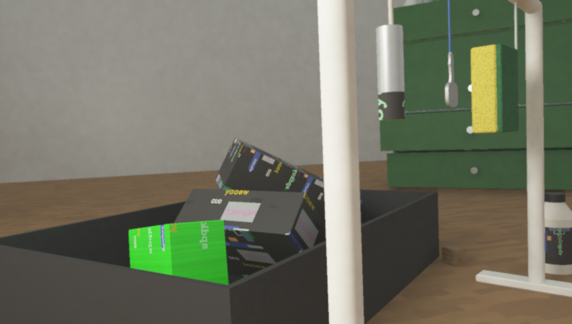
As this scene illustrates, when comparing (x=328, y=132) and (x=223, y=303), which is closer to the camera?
(x=328, y=132)

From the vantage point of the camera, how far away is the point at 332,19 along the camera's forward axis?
269mm

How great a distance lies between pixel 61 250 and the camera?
657mm

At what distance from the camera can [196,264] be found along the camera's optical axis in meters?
0.484

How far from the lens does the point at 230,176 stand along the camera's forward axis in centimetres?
71.0

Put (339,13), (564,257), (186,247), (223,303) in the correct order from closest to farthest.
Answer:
1. (339,13)
2. (223,303)
3. (186,247)
4. (564,257)

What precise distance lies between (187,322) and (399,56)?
10.37 inches

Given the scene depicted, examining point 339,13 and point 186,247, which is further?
point 186,247

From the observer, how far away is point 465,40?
1.841 metres

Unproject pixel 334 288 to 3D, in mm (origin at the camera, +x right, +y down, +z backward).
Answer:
(29, 76, -281)

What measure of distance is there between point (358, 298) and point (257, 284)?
125 mm

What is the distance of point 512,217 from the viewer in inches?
47.73

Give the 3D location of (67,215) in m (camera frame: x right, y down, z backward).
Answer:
(-0.721, 0.177, -1.547)

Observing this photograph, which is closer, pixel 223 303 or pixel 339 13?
pixel 339 13

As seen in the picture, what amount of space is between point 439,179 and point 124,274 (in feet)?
5.121

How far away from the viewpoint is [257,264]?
71.2cm

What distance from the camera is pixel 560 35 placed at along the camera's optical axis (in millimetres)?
1686

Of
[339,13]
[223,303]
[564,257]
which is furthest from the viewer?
[564,257]

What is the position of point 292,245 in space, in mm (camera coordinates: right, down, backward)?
(8, 109, -612)

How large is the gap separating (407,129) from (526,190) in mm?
475

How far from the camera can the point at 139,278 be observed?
0.409 m

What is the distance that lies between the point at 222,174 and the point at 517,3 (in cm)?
48.5

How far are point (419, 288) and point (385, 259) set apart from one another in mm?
105
